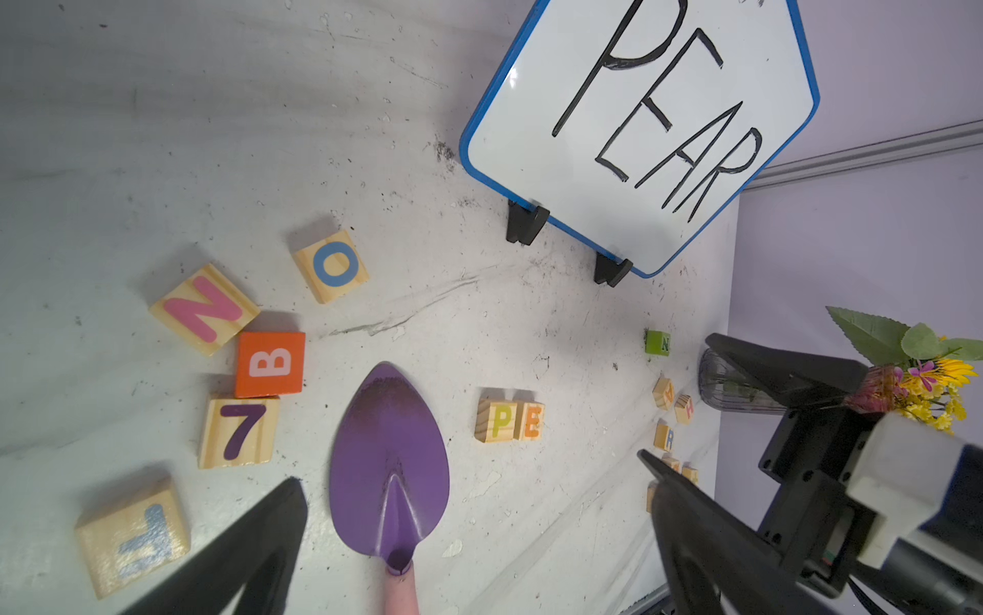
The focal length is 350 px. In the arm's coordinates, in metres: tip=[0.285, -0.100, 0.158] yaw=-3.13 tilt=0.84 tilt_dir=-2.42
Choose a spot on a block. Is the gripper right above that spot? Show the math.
Block: pixel (206, 310)
Spot straight below the gripper: (329, 401)
Offset right in the picture ≈ -0.058 m
Offset up in the picture ≈ 0.050 m
Picture right, in the arm's axes = (cos(yaw), sin(yaw)) = (cos(-3.13), sin(-3.13)) = (-1.000, -0.012)
Picture up, in the arm's axes = (-sin(yaw), cos(yaw)) = (0.012, -1.000)
Move = offset right * picture right + offset up * picture up = -0.058 * (-1.000, -0.012) + 0.050 * (0.012, -1.000) = (0.059, -0.049) m
New position = tip + move = (0.285, -0.100) + (0.059, -0.049) = (0.344, -0.149) m
Distance to move = sqrt(0.059^2 + (-0.049)^2) = 0.077 m
Lined up (within 0.02 m)? 0.077 >= 0.02, so no
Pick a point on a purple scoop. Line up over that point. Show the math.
Purple scoop: pixel (390, 472)
Spot straight below the gripper: (329, 401)
Offset right in the picture ≈ 0.029 m
Offset up in the picture ≈ -0.039 m
Picture right, in the arm's axes = (cos(yaw), sin(yaw)) = (cos(-3.13), sin(-3.13)) = (-1.000, -0.012)
Picture up, in the arm's axes = (-sin(yaw), cos(yaw)) = (0.012, -1.000)
Move = offset right * picture right + offset up * picture up = 0.029 * (-1.000, -0.012) + (-0.039) * (0.012, -1.000) = (-0.029, 0.039) m
New position = tip + move = (0.285, -0.100) + (-0.029, 0.039) = (0.256, -0.061) m
Distance to move = sqrt((-0.029)^2 + 0.039^2) = 0.049 m
Already lined up (within 0.02 m)? 0.049 >= 0.02, so no
